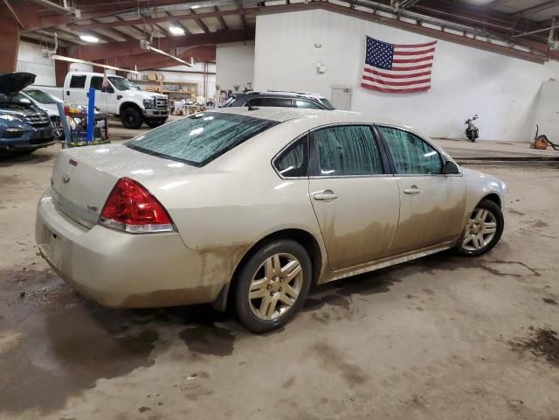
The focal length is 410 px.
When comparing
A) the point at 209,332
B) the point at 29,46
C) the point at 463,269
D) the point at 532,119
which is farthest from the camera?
the point at 29,46

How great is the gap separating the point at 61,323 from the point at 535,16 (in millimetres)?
19584

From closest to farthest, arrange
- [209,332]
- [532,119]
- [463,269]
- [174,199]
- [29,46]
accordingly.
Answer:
[174,199], [209,332], [463,269], [532,119], [29,46]

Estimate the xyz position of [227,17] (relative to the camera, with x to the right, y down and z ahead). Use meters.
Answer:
(-2.36, -8.75, 18.75)

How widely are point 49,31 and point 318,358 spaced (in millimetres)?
23084

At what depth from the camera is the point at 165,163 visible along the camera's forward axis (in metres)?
2.53

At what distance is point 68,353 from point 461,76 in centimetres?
1910

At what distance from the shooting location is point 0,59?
1312cm

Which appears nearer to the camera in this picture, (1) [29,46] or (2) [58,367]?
(2) [58,367]

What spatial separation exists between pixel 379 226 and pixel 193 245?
57.7 inches

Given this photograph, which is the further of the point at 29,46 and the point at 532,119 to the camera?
the point at 29,46

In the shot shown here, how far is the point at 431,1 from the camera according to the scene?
16.5 metres

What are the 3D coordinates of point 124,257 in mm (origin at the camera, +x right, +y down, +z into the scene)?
(-789, 242, 2102)

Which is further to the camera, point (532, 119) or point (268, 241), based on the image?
point (532, 119)

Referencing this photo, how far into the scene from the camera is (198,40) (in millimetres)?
22312

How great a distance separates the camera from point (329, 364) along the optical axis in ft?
7.88

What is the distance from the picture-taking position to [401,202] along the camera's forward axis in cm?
316

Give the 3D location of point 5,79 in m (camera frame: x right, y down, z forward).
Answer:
(-5.12, -2.44, 7.72)

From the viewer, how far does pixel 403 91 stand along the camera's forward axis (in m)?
17.5

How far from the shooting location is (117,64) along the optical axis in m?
25.9

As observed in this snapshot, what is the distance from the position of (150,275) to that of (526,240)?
465cm

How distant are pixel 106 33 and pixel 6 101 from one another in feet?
51.3

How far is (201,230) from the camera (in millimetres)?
2230
